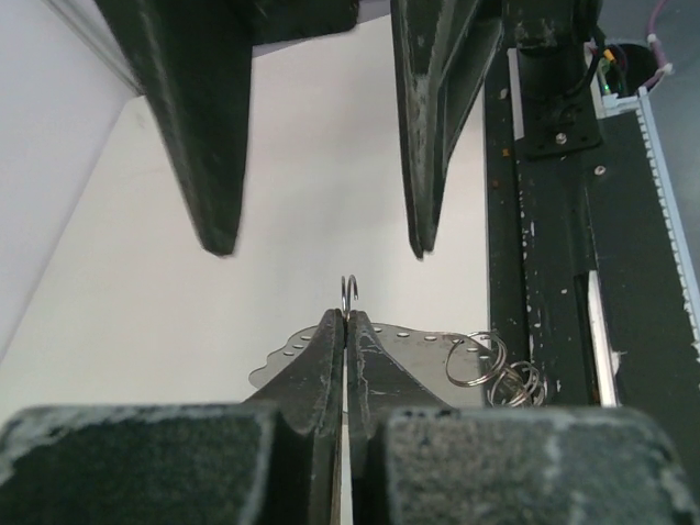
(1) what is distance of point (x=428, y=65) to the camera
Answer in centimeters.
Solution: About 10.5 centimeters.
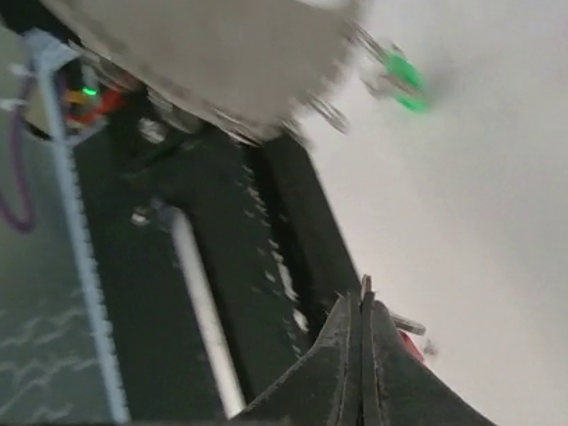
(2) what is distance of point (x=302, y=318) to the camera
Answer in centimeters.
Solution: About 31.5 centimeters.
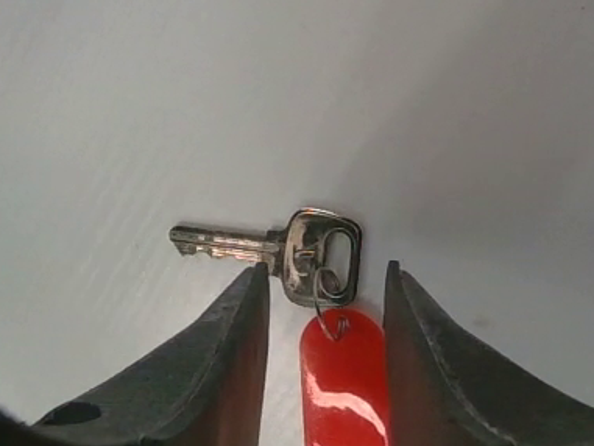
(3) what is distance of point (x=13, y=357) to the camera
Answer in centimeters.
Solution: About 20.8 centimeters.
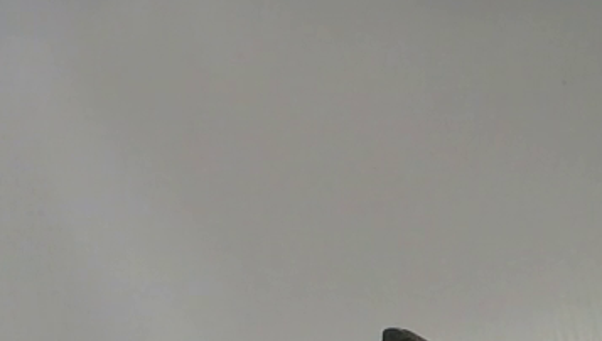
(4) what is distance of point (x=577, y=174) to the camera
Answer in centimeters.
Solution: About 38.5 centimeters.
